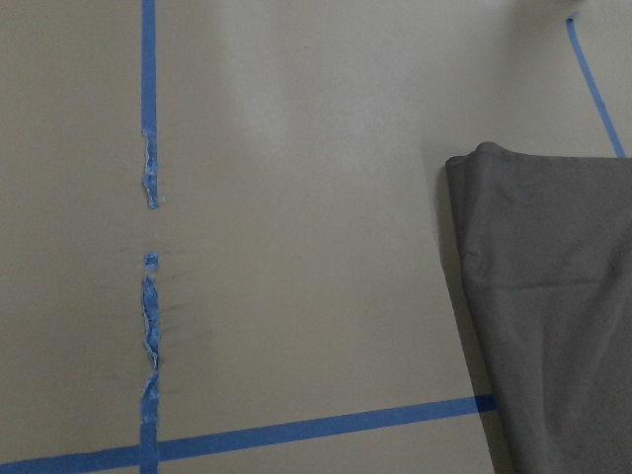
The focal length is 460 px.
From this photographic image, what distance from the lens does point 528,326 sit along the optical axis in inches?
12.62

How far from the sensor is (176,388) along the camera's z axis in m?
0.260

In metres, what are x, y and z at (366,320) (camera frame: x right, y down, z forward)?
(0.033, 0.053, 0.300)

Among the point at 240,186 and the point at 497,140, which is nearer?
the point at 240,186

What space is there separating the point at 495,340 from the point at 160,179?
24.8 centimetres

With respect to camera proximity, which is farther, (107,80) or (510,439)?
(107,80)

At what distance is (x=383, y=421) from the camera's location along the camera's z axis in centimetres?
27.8

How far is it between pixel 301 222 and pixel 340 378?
4.15 inches

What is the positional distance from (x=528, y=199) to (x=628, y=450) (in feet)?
0.613

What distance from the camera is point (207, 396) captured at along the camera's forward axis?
10.32 inches

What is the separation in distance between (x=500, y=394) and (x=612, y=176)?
228 mm

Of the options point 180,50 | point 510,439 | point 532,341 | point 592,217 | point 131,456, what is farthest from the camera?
point 592,217

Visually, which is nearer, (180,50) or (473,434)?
(473,434)

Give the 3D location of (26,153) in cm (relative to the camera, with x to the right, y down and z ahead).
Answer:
(-18.4, -5.5, 29.0)

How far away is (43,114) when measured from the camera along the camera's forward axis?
303mm

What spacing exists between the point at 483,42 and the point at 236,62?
0.231m

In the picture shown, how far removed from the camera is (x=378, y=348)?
0.295 m

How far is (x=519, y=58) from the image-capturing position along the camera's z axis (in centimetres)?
42.6

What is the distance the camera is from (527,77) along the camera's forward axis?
41.8 cm

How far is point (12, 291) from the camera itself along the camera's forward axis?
0.850ft

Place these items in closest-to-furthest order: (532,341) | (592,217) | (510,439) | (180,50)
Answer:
(510,439) < (532,341) < (180,50) < (592,217)

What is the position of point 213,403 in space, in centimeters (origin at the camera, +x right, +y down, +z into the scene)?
(-5.8, 9.3, 26.2)

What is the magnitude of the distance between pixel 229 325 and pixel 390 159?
17.3 cm
